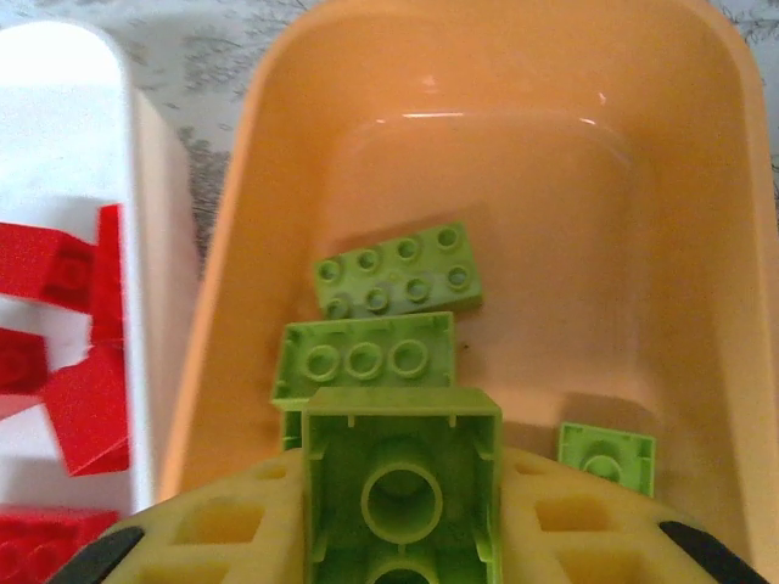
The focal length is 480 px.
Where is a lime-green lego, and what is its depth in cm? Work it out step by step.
Position in the image: (402, 461)
Endpoints: (306, 485), (498, 485)
Span in the image = 498 - 306 = 192 px
Real span ≈ 2.9 cm
Depth = focal length * real span / span in the image = 480 * 2.9 / 192 = 7.2 cm
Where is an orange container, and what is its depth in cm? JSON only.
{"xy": [590, 133], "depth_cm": 20.4}
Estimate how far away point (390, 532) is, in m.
0.073
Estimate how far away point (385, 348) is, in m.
0.171
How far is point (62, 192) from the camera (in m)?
0.245
